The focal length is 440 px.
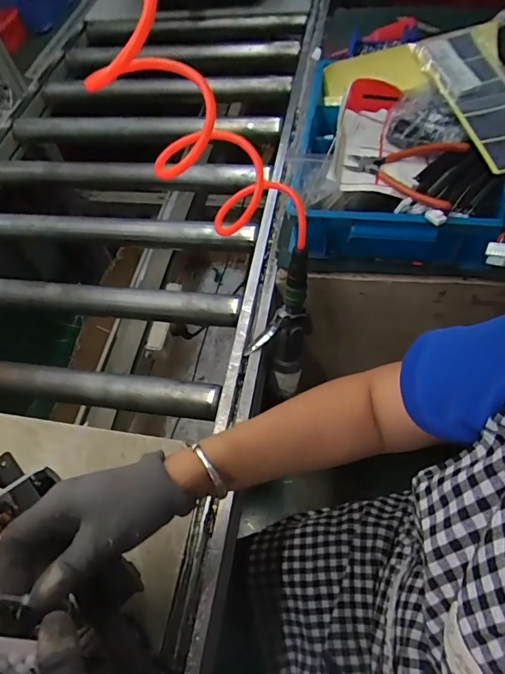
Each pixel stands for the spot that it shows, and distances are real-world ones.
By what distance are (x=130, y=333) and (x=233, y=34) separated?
3.095ft

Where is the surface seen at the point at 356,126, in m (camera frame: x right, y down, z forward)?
(0.150, -0.303, 0.655)

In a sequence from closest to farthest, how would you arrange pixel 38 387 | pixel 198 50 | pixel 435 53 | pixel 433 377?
pixel 433 377 < pixel 38 387 < pixel 435 53 < pixel 198 50

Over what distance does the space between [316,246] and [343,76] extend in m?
0.33

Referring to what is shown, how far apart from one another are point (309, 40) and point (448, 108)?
59.0 centimetres

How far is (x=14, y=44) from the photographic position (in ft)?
4.00

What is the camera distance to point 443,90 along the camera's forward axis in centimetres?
64.5

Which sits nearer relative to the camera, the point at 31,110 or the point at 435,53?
the point at 435,53

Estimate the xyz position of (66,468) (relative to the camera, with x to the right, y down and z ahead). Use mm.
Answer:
(-225, 159, 527)

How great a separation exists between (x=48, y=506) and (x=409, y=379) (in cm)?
30.1

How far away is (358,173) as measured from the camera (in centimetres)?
59.6

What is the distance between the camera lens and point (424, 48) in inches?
27.26

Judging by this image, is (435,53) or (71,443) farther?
(435,53)

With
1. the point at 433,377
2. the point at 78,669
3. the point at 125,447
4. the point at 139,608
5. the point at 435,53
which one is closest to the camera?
the point at 78,669

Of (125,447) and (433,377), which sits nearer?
(433,377)

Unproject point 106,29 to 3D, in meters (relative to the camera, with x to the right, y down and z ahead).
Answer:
(-0.400, -0.840, 1.235)

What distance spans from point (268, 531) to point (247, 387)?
24.6cm

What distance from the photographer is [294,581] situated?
1.911ft

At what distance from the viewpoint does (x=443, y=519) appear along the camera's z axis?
0.33m

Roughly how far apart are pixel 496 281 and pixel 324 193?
0.25m

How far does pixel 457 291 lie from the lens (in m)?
0.61

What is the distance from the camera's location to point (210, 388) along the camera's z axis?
58.3 cm

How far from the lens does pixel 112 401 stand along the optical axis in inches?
23.38
